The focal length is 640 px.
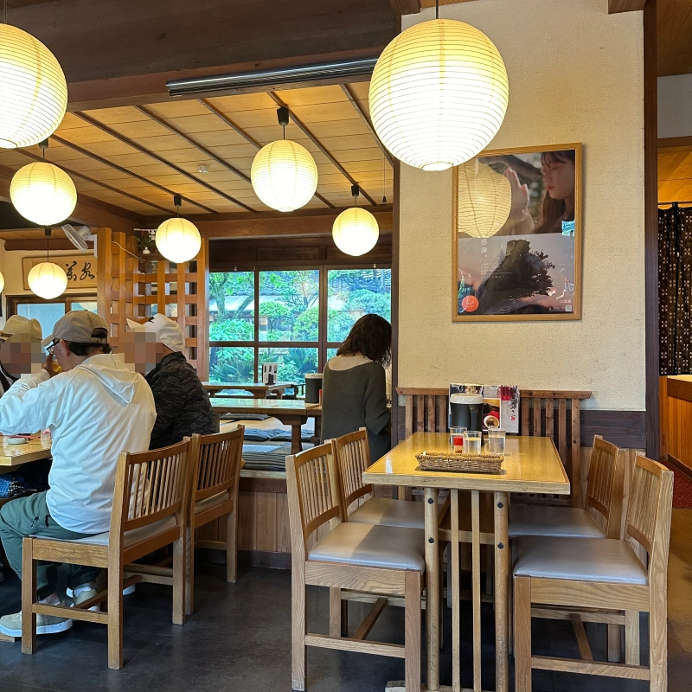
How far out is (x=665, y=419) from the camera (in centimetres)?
730

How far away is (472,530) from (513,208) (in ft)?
5.55

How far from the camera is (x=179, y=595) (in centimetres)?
283

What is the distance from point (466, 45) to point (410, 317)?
1467mm

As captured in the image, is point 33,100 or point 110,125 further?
point 110,125

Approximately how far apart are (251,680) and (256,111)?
3515 millimetres

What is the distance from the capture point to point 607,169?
3.09m

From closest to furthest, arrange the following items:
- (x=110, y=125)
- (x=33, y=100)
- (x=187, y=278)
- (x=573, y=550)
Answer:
(x=573, y=550) → (x=33, y=100) → (x=110, y=125) → (x=187, y=278)

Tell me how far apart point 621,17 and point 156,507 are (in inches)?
123

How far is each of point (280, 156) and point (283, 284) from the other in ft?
17.5

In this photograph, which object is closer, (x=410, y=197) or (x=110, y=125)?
(x=410, y=197)

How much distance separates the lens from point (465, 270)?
324 cm

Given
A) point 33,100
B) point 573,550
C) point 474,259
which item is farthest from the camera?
point 474,259

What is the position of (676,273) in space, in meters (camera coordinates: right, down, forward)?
(3.00, -0.65, 5.77)

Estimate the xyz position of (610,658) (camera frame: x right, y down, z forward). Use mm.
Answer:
(1025, 1213, 2471)

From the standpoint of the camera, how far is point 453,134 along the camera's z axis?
221 cm

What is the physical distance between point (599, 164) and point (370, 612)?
2327 mm

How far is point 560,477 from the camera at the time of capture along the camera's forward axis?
199cm

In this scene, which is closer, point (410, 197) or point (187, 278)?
point (410, 197)

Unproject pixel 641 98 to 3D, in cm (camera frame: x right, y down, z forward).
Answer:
(142, -119, 305)

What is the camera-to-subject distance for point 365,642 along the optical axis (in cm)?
220

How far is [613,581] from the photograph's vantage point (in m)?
2.00

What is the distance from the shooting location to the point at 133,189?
663 cm
